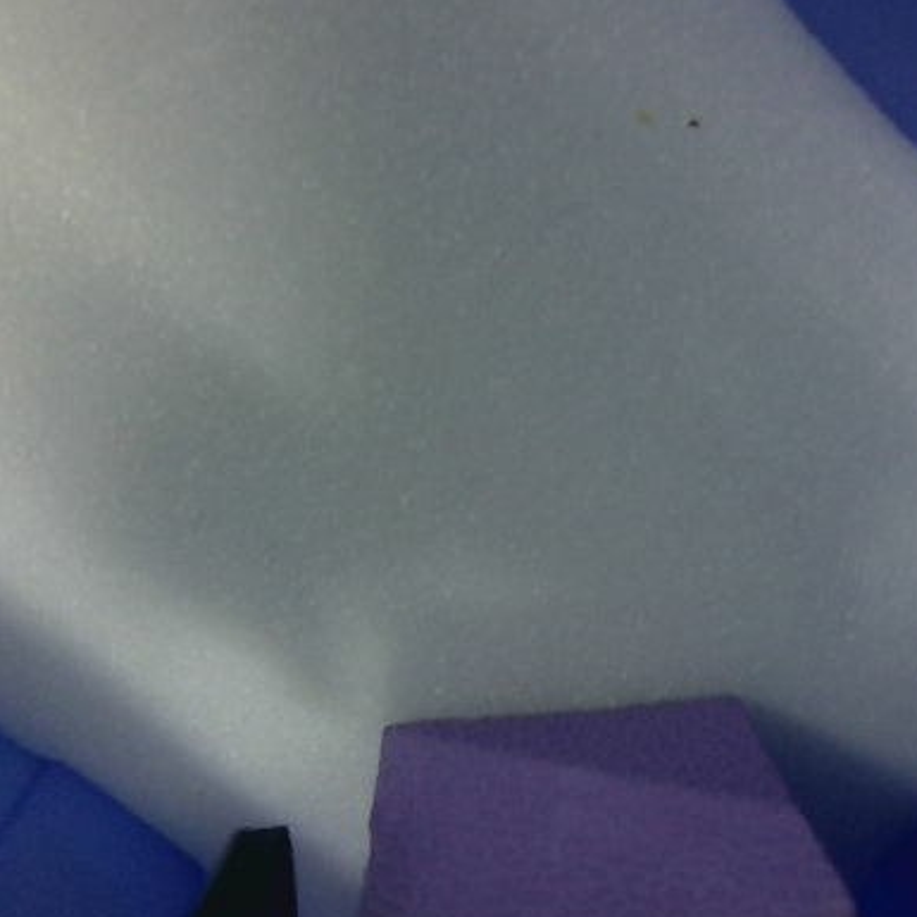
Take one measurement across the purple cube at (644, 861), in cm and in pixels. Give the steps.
Physical size ~ 5.9 cm
Endpoints: (370, 861), (830, 861)
Size in pixels = 830 - 370 = 460 px
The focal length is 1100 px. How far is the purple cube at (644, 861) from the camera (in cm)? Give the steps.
Distance from the camera = focal length * physical size / size in pixels = 1100 * 5.9 / 460 = 14.1 cm
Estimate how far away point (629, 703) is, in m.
0.19
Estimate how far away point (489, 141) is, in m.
0.17
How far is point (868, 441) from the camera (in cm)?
18.1
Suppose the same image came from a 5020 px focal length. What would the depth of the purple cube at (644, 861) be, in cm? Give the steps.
Distance from the camera = focal length * physical size / size in pixels = 5020 * 5.9 / 460 = 64.4 cm
